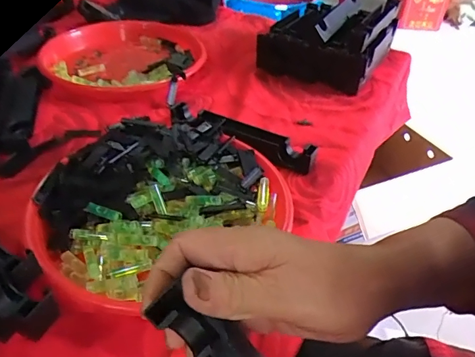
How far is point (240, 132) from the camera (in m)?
0.515
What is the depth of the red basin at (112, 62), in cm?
69.3
